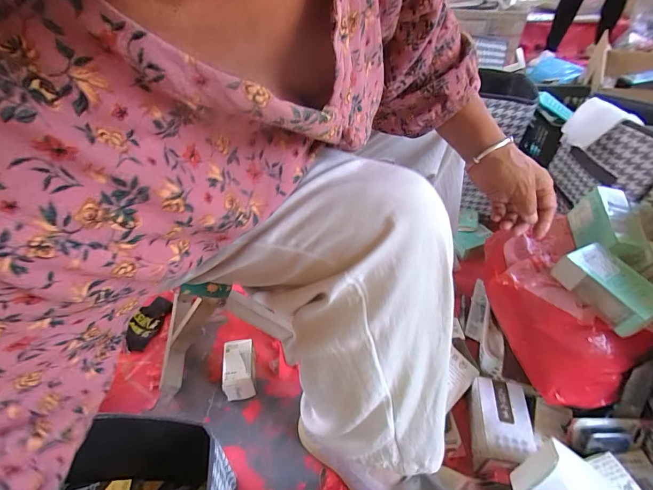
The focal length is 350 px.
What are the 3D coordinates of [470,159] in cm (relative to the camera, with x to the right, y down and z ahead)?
(17.1, -10.1, 41.5)

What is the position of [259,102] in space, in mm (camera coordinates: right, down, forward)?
(-32, -67, 165)

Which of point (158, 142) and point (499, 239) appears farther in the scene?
point (499, 239)

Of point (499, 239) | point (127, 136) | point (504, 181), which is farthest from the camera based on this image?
point (499, 239)

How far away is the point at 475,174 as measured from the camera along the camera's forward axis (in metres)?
0.43

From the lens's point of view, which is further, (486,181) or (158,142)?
(486,181)

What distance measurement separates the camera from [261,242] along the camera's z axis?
260 mm

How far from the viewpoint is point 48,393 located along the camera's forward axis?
253 millimetres

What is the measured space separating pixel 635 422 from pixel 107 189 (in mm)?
677

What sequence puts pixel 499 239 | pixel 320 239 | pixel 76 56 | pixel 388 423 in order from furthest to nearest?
1. pixel 499 239
2. pixel 388 423
3. pixel 320 239
4. pixel 76 56

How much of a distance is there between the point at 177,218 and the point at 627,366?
1.894 ft

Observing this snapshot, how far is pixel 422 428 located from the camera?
362 mm

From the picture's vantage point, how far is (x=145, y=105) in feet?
0.52

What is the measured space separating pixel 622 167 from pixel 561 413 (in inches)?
16.81

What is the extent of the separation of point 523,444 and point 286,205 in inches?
19.07

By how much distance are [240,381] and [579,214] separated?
0.60m

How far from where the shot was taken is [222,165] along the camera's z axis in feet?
0.70

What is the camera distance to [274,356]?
65.3cm

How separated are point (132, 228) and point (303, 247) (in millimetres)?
112

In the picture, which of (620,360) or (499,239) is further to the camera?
(499,239)

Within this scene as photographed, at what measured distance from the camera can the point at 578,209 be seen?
1.788 feet

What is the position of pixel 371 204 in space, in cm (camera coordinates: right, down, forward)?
(2.9, -2.7, 22.9)

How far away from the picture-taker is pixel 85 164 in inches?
5.68
